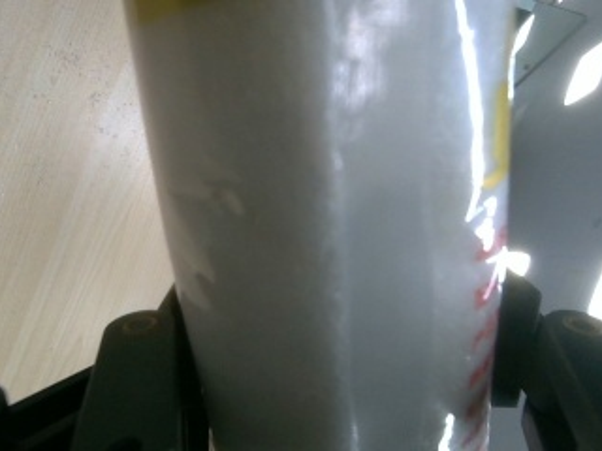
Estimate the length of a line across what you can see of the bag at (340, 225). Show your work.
Actual size ≈ 5.4 cm
Edges: (164, 225), (505, 225)
Size in pixels = 505 − 164 = 341 px
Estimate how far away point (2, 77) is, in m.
0.166
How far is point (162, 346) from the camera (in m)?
0.069
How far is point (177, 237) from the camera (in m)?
0.064
